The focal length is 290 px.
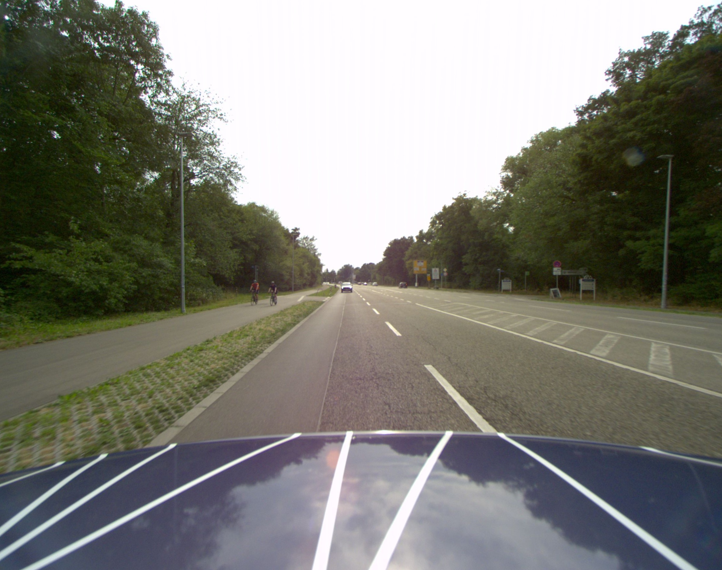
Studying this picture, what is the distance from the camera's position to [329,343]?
8197 millimetres

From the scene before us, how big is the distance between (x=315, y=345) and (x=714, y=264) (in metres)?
23.9

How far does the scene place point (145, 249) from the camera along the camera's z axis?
42.8 feet

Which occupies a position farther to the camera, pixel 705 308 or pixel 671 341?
pixel 705 308

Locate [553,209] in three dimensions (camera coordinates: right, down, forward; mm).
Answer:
(17424, -6841, 27432)

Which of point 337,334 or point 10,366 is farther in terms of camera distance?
point 337,334

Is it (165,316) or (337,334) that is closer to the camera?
(337,334)

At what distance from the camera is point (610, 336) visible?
28.8 ft

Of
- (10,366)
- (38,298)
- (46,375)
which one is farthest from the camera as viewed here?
(38,298)

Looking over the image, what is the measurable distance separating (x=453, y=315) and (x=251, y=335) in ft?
30.9

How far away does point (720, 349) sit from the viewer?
7.08m

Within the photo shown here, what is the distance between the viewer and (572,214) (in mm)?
24376

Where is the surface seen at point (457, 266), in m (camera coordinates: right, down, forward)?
(18.75, -3.57, 58.41)

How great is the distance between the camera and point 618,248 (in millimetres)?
25773

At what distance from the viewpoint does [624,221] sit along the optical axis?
20.2 m

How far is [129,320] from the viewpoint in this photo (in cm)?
1159

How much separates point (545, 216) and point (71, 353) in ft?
103

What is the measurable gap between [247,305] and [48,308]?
37.0ft

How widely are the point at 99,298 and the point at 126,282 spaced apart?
102 centimetres

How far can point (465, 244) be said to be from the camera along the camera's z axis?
164ft

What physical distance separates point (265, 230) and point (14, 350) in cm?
3558

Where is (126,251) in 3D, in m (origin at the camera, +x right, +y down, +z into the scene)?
(-10.60, -1.50, 12.85)

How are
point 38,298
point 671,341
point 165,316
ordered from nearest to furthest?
point 671,341 → point 38,298 → point 165,316
